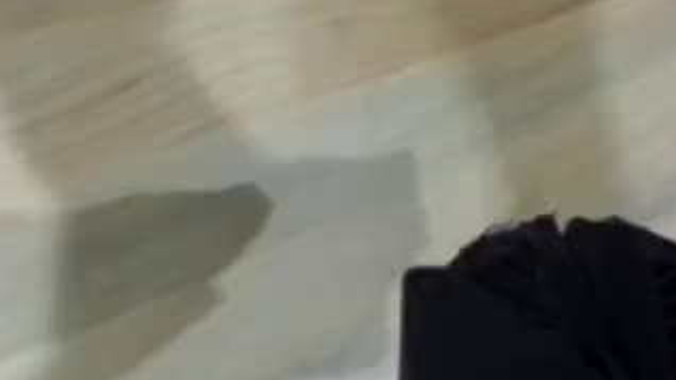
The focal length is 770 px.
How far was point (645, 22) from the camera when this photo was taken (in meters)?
0.348

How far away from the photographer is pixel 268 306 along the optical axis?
27.2 cm

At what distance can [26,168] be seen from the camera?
0.227 m

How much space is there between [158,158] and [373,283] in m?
0.095

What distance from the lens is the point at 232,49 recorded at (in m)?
0.252

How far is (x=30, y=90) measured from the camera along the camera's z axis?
225mm

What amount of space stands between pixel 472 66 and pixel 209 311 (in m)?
0.137

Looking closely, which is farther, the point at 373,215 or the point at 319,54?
the point at 373,215

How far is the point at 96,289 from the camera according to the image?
0.796ft

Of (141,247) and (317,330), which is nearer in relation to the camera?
(141,247)

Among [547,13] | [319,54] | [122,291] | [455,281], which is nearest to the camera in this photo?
[455,281]

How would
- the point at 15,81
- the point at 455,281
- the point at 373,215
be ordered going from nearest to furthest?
1. the point at 455,281
2. the point at 15,81
3. the point at 373,215

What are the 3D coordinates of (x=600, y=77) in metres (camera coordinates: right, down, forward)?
(0.117, -0.050, 0.337)

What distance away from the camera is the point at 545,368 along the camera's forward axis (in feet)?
0.457

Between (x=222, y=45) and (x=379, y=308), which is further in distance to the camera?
(x=379, y=308)

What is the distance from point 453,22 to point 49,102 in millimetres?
149

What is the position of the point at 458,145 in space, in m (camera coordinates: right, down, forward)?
(0.048, -0.018, 0.303)

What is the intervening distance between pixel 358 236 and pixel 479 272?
0.396 feet

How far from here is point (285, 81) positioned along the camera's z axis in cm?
26.3

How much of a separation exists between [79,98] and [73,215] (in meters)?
0.035

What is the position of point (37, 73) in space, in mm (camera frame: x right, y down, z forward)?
(-85, -33, 225)

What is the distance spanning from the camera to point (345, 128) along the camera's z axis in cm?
27.7

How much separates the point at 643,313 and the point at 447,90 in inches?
6.11
